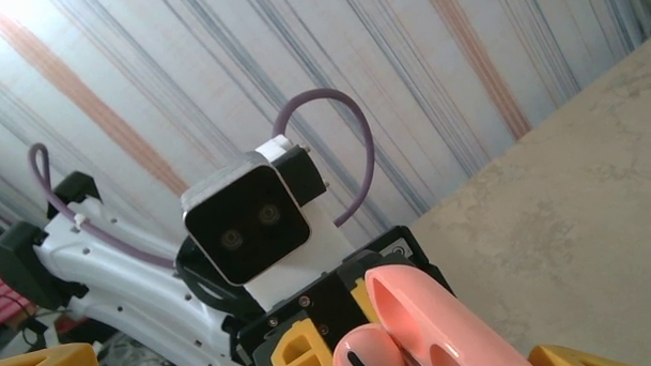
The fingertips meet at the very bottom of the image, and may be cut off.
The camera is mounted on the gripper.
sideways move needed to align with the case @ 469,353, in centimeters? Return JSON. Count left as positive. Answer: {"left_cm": -3}
